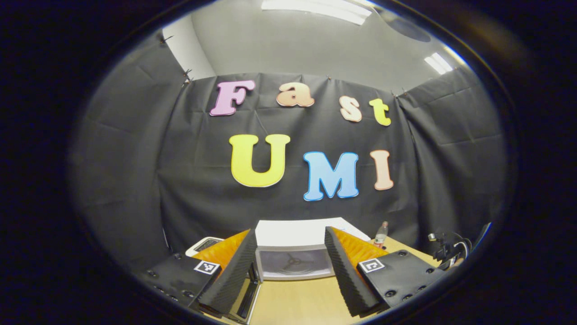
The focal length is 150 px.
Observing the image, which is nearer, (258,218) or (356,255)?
(356,255)

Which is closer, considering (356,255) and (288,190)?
(356,255)

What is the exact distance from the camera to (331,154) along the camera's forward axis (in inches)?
34.40

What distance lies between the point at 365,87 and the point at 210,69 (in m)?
2.508

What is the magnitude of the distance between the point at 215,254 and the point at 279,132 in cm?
82.7

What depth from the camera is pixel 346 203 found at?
827 millimetres

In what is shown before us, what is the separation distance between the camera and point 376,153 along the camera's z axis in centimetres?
90.7

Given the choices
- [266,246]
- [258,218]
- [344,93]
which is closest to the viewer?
[266,246]

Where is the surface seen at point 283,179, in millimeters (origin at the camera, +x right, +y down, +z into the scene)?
(-31, 90, 806)

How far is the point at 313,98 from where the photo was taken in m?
0.937

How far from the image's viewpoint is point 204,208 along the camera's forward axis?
67.6cm

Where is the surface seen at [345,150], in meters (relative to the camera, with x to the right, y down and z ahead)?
(0.372, -0.107, 0.890)

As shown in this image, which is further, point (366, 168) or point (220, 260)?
point (366, 168)

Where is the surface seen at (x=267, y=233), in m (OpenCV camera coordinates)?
(-0.086, 0.305, 0.509)

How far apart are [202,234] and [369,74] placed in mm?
3064

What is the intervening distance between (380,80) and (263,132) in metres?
2.437

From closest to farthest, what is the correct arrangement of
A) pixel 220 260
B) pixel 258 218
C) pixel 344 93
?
1. pixel 220 260
2. pixel 258 218
3. pixel 344 93

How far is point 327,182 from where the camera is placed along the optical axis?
2.762 feet

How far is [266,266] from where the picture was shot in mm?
495

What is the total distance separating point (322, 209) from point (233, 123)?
31.72 inches

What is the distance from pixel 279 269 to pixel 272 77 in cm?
139.6

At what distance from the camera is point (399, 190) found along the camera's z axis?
0.838 meters

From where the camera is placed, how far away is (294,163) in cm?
83.8
